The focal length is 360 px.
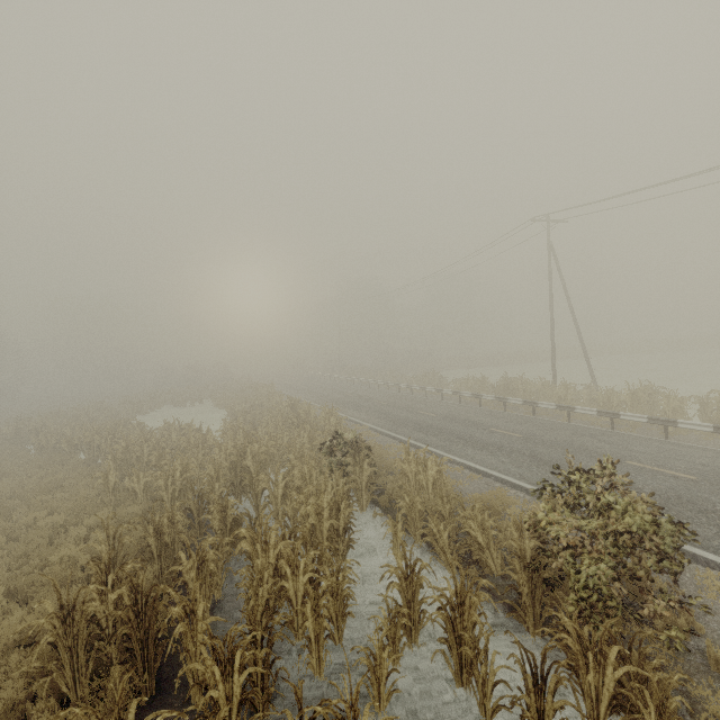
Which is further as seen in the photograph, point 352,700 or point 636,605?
point 636,605

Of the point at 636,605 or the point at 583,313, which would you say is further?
the point at 583,313

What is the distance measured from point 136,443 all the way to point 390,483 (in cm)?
1194

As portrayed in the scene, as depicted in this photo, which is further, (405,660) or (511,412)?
(511,412)

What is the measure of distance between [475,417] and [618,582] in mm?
14216

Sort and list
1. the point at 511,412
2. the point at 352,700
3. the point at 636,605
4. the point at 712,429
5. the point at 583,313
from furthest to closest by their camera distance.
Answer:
1. the point at 583,313
2. the point at 511,412
3. the point at 712,429
4. the point at 636,605
5. the point at 352,700

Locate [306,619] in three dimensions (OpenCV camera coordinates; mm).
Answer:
(-923, 4479, 6219)

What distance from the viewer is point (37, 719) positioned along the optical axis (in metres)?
5.09

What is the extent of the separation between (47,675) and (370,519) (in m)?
7.20

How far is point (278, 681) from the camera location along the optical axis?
5668mm

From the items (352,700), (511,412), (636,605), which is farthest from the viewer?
(511,412)

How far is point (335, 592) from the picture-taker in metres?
6.30

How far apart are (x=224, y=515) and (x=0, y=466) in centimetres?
1815

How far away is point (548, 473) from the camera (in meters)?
11.4

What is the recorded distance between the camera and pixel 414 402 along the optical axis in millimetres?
25672

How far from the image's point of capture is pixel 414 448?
15820mm
